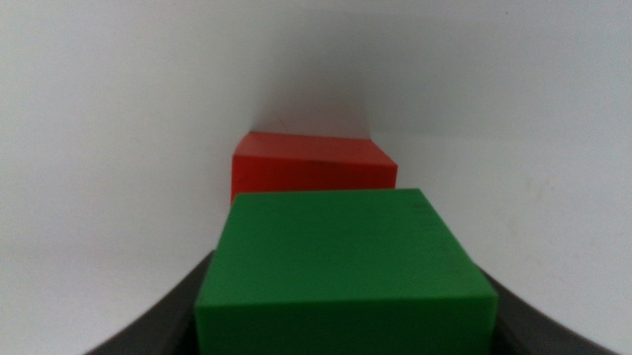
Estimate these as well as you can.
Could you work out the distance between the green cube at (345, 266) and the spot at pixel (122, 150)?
The distance is about 11.6 cm.

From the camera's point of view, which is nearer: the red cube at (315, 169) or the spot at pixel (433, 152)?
Closer: the red cube at (315, 169)

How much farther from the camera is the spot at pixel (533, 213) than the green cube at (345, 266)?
Depth difference is 10.0 cm.

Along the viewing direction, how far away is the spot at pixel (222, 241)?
Somewhere near 9.8 cm.

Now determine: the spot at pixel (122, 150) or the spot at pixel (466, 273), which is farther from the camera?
Probably the spot at pixel (122, 150).

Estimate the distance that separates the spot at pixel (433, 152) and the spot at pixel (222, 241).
About 11.1 cm apart.

